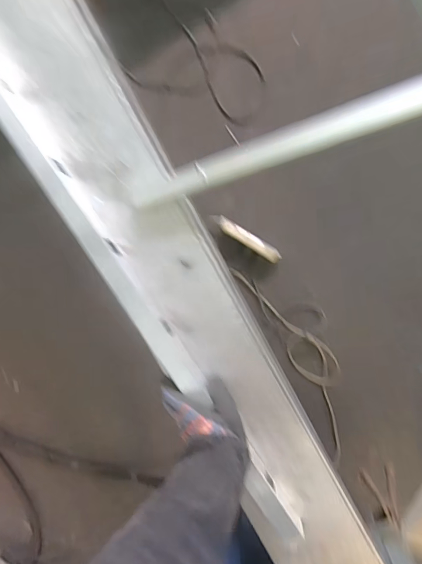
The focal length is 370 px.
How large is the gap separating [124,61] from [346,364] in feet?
3.619

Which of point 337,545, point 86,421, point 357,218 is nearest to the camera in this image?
point 337,545

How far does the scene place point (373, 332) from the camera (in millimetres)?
1065

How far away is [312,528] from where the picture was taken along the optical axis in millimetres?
531

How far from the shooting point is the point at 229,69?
113.2 centimetres

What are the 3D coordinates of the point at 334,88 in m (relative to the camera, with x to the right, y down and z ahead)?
(0.329, -0.516, 1.059)

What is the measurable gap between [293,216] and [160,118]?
50.5 centimetres

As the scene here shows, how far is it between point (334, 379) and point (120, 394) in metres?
0.692

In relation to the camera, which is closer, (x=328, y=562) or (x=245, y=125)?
(x=328, y=562)

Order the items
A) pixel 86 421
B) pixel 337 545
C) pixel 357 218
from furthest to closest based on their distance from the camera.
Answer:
pixel 86 421 → pixel 357 218 → pixel 337 545

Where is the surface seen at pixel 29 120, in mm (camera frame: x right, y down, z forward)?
(-262, -230, 541)

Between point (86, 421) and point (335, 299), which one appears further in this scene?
point (86, 421)

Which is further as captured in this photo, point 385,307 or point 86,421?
point 86,421

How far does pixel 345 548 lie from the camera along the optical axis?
20.68 inches

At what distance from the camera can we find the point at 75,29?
516mm

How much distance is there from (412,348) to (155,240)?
0.842 meters

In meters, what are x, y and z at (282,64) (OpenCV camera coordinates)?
(0.196, -0.600, 1.097)

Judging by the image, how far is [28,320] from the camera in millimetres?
1250

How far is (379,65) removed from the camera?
3.287ft

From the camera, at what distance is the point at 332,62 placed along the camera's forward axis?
1.052 meters

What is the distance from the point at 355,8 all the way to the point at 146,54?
56.5 centimetres

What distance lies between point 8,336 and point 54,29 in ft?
3.393

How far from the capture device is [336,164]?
1032 millimetres
